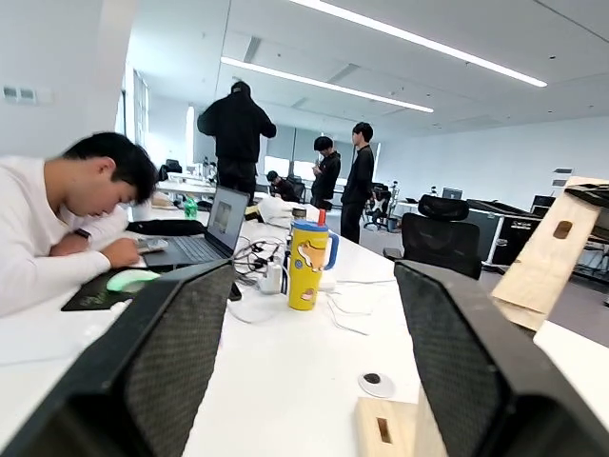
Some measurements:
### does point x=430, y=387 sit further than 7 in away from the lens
no

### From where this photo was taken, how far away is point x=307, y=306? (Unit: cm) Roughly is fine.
69 cm, roughly.

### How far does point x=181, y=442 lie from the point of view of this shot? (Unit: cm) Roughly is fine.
Roughly 7 cm from the viewpoint.

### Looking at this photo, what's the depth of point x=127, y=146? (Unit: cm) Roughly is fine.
About 89 cm.

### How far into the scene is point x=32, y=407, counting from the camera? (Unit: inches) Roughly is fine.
It's 14 in away.

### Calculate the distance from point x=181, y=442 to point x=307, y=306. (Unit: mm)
Approximately 627 mm.

